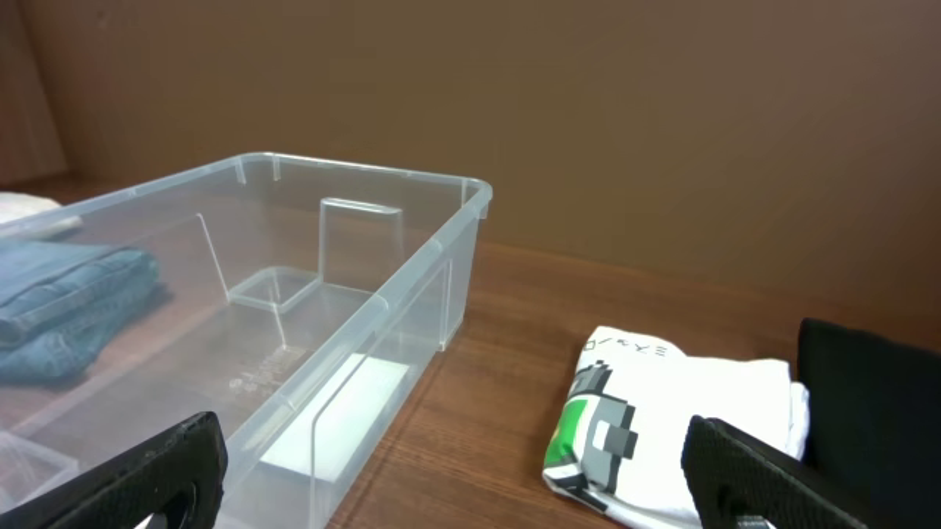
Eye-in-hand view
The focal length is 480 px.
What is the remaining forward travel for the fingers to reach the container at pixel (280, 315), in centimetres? 32.8 centimetres
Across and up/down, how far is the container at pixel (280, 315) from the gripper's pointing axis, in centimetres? left: 18.4 centimetres, down: 16.8 centimetres
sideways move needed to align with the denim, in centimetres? left: 29.4 centimetres
